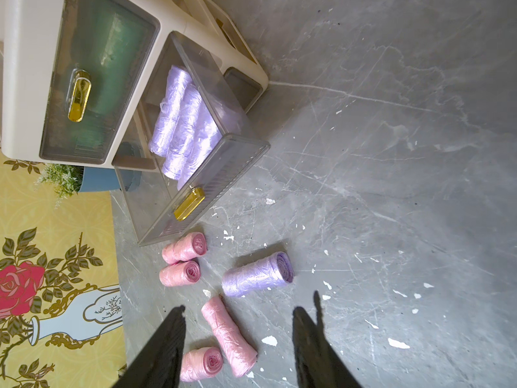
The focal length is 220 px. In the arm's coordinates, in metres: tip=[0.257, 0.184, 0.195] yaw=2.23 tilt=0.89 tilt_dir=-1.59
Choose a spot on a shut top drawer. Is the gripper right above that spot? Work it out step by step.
Shut top drawer: at (102, 75)
Going straight down, the gripper lands at: (358, 251)
Error right in the picture: about -0.169 m
Error up in the picture: about 0.161 m
Picture right, in the arm's axes = (cos(yaw), sin(yaw)) = (cos(2.23), sin(2.23)) = (-0.612, 0.790)
Picture up, in the arm's axes = (-sin(yaw), cos(yaw)) = (-0.790, -0.612)
Move = error right * picture right + error up * picture up = -0.169 * (-0.612, 0.790) + 0.161 * (-0.790, -0.612) = (-0.024, -0.232) m
Target = tip + move = (0.257, 0.184) + (-0.024, -0.232) = (0.233, -0.048) m
Length of the move = sqrt((-0.024)^2 + (-0.232)^2) = 0.233 m
Lined up (within 0.02 m)? 0.233 >= 0.02, so no
